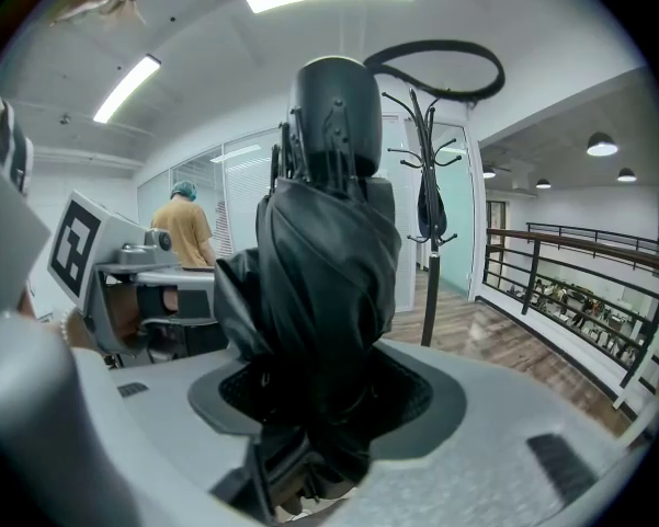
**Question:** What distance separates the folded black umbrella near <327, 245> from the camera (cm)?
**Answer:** Approx. 6.8 cm.

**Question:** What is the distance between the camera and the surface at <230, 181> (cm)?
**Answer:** Approx. 170.3 cm.

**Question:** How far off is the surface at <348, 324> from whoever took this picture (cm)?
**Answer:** Approx. 7.3 cm.

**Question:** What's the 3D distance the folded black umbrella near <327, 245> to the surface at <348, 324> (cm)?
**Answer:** Approx. 3.7 cm.

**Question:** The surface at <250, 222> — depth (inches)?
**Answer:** Approx. 71.2 in.

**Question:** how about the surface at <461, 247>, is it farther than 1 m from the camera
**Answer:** Yes.

